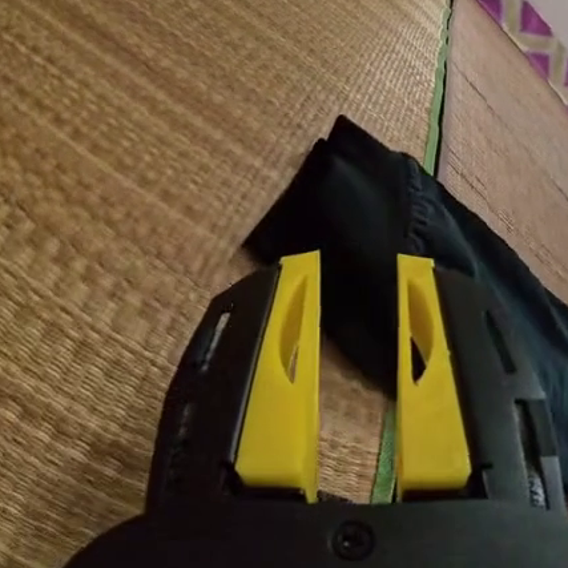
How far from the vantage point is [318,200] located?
0.915 ft

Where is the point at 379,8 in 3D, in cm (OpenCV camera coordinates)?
(14.4, -47.3, 52.3)

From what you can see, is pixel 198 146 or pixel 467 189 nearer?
pixel 198 146

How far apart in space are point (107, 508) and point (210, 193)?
194 mm

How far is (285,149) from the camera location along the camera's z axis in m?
0.295

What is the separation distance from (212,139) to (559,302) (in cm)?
54.2

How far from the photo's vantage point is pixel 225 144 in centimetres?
26.7

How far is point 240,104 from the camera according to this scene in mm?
287

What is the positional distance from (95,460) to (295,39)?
413mm

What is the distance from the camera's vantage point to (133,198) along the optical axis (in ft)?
0.720

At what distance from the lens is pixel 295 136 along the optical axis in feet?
1.008

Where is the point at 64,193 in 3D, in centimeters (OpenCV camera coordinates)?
(-12.9, -4.8, 19.9)

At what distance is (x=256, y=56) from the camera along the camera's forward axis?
0.318 m

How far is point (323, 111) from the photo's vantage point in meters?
0.339

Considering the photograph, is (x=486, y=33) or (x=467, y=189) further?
(x=486, y=33)

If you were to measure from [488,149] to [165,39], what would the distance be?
55.1 cm

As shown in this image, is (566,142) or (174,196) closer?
(174,196)
